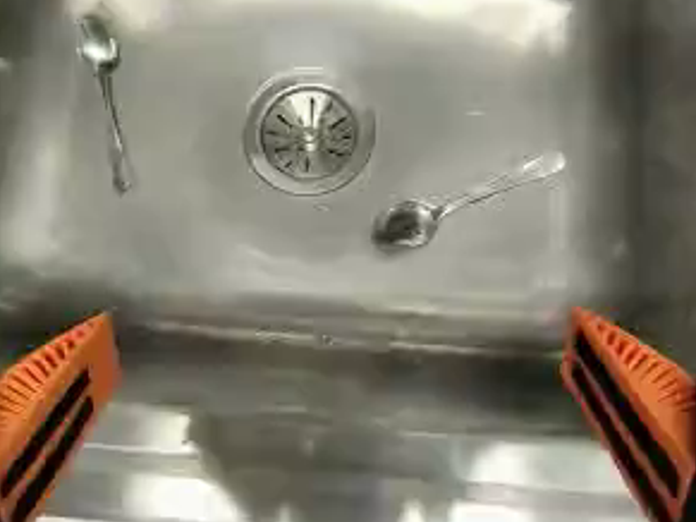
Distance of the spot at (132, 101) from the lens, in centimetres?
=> 47.3 cm.
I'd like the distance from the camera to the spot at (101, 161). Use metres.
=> 0.466 m.
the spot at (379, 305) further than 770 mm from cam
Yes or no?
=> No.
